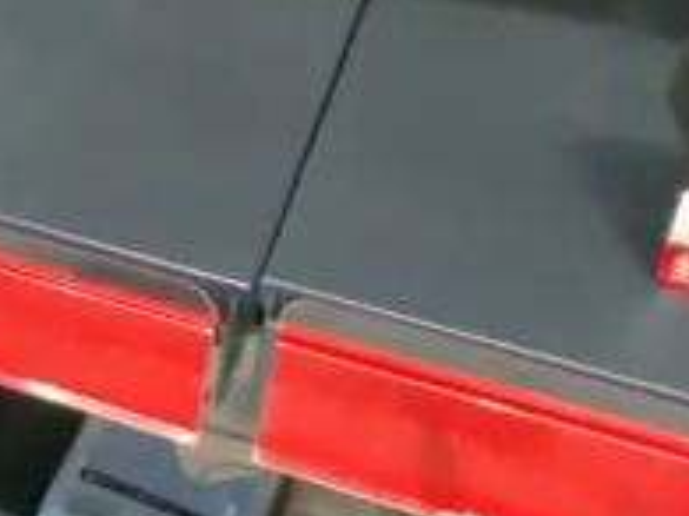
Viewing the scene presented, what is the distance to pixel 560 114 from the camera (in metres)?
0.362

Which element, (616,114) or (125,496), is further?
(125,496)

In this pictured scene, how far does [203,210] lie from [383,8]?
0.108 m

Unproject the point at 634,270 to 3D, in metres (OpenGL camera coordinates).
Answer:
(0.073, -0.002, -0.325)

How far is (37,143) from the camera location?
334 mm

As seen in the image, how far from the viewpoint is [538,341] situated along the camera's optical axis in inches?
12.06

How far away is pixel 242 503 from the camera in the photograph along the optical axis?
669 millimetres

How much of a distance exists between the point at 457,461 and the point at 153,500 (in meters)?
0.394

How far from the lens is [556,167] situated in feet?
1.139

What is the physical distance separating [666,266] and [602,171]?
0.043 meters

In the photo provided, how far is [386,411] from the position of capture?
301 millimetres

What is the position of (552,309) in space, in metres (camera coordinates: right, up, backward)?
(0.050, -0.012, -0.313)

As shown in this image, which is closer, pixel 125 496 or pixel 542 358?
pixel 542 358

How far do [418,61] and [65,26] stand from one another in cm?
11.5

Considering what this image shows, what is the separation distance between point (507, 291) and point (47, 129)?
5.45 inches

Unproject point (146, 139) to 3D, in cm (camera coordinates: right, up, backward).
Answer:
(-5.9, 3.5, -34.0)

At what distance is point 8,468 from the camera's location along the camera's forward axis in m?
0.700

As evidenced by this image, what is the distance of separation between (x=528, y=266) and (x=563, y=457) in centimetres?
5.1

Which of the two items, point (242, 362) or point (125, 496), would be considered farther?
point (125, 496)

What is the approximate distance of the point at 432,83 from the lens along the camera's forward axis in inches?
14.45

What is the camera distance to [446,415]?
0.298 metres
